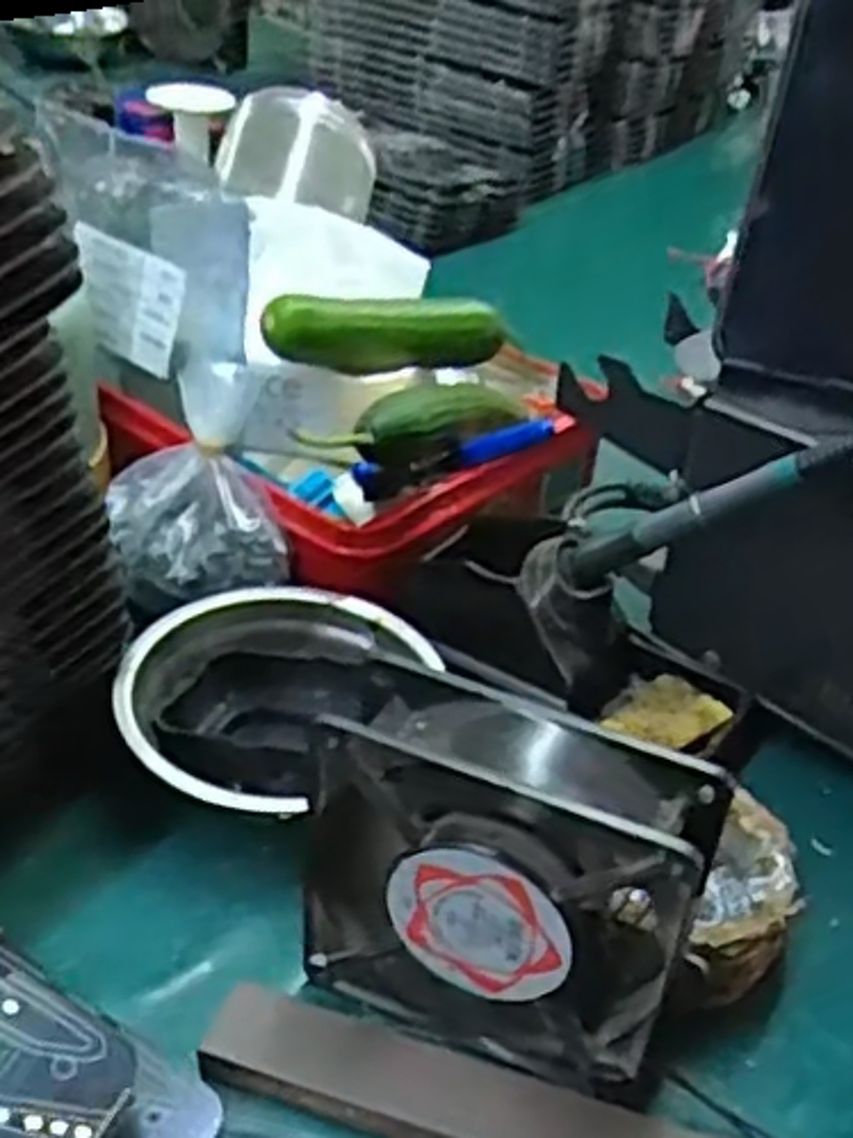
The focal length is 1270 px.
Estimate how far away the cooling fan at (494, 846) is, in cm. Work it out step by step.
Edge pixels: (311, 749), (705, 880)
Actual size: about 13.2 cm
Size in pixels = sqrt((705 - 311)^2 + (880 - 749)^2) = 415 px
Depth = focal length * actual size / size in pixels = 1270 * 13.2 / 415 = 40.4 cm
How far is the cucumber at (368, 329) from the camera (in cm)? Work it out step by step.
Edge pixels: (260, 333), (506, 340)
Actual size: about 11.6 cm
Size in pixels = sqrt((506 - 260)^2 + (340 - 333)^2) = 246 px
Depth = focal length * actual size / size in pixels = 1270 * 11.6 / 246 = 59.9 cm
